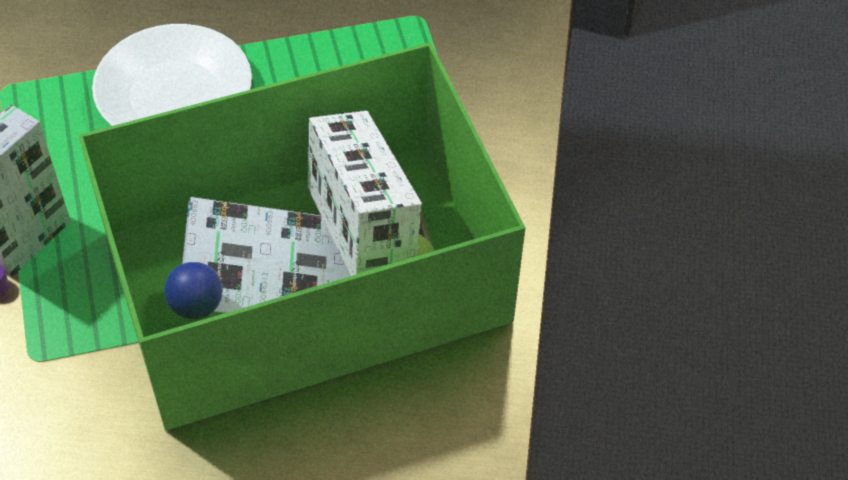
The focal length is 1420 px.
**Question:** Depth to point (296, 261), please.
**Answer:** 1.5 metres

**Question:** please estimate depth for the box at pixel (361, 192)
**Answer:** 1.4 metres

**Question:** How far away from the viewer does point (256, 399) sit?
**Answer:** 1.4 metres

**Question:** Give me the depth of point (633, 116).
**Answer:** 2.7 metres

